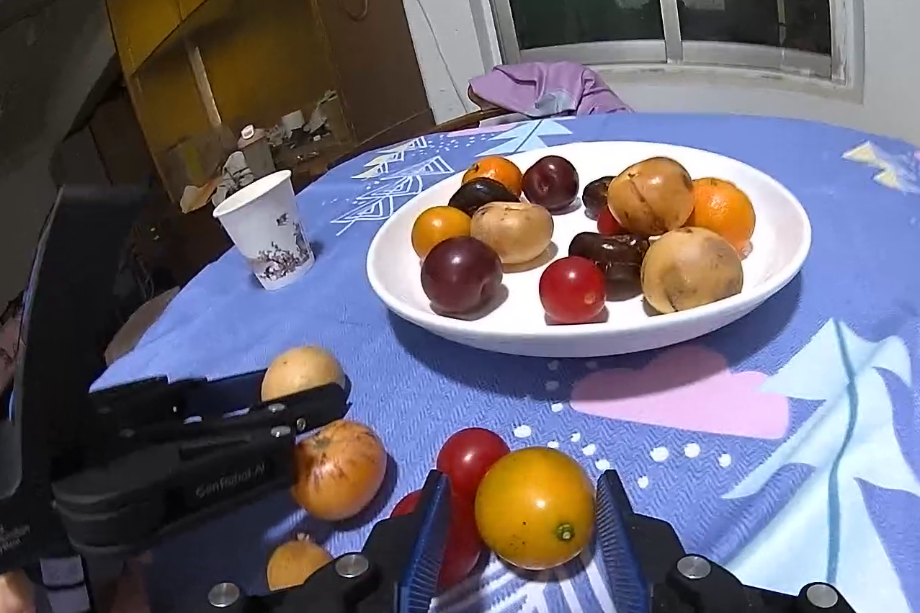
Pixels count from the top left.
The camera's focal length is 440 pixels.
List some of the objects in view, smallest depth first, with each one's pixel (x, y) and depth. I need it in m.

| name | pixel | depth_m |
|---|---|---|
| red tomato | [463, 550] | 0.129 |
| red tomato | [467, 456] | 0.138 |
| yellow potato | [687, 267] | 0.168 |
| red tomato | [572, 289] | 0.185 |
| dark brown date | [629, 249] | 0.196 |
| dark brown date | [623, 281] | 0.201 |
| white oval plate | [517, 325] | 0.213 |
| yellow potato | [519, 232] | 0.231 |
| red tomato | [608, 225] | 0.231 |
| dark brown date | [475, 193] | 0.259 |
| dark brown date | [594, 194] | 0.271 |
| white paper cup | [261, 219] | 0.282 |
| purple cloth | [550, 88] | 0.927 |

